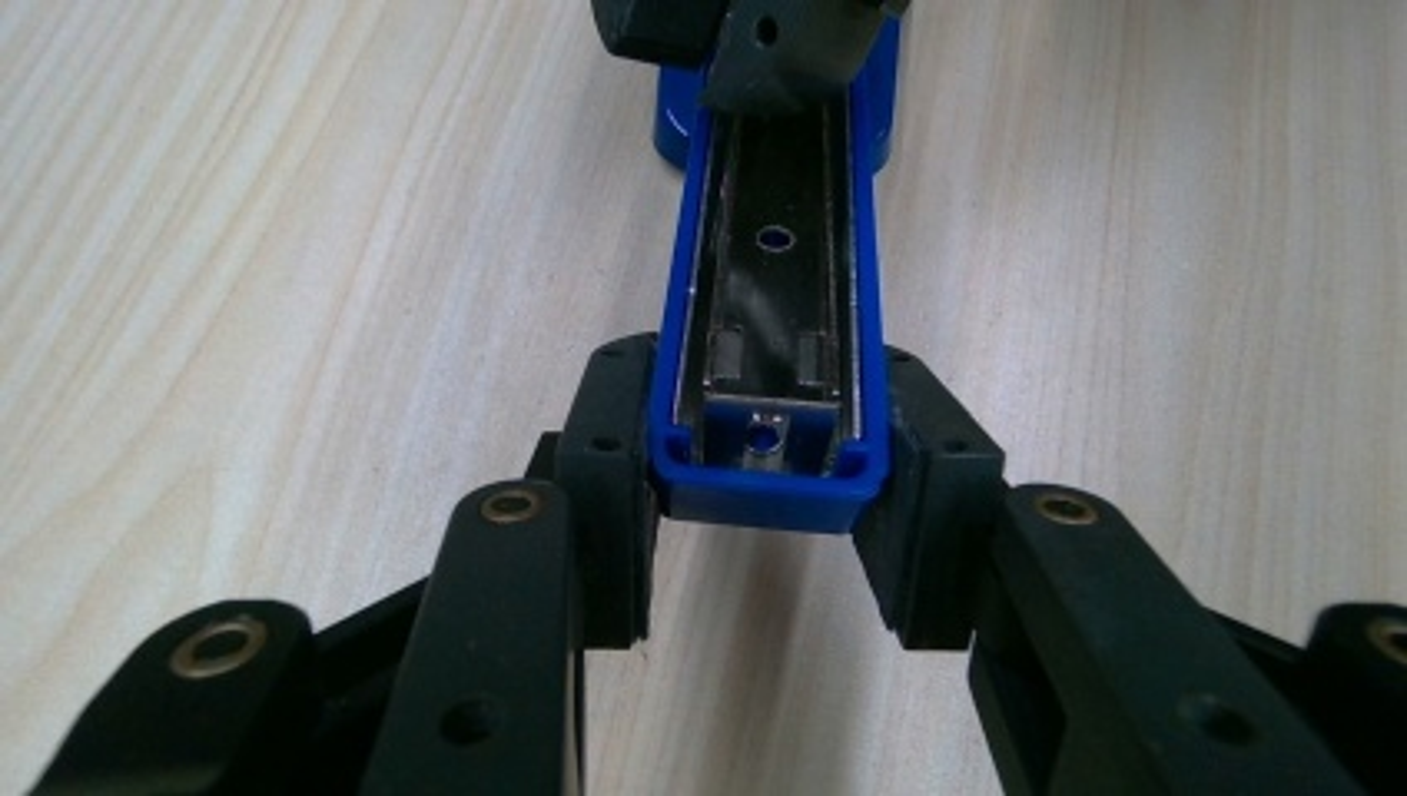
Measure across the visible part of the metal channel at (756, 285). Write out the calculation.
Physical size: about 1.8 cm
Edges: (695, 285), (854, 285)
Size in pixels = 854 - 695 = 159 px
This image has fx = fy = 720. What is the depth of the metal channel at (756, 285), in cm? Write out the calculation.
Depth = focal length * physical size / size in pixels = 720 * 1.8 / 159 = 8.2 cm
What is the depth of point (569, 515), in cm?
6.1
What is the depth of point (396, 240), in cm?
15.0
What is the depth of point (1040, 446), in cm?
13.3
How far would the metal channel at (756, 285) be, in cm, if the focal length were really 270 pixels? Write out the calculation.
Depth = focal length * physical size / size in pixels = 270 * 1.8 / 159 = 3.1 cm
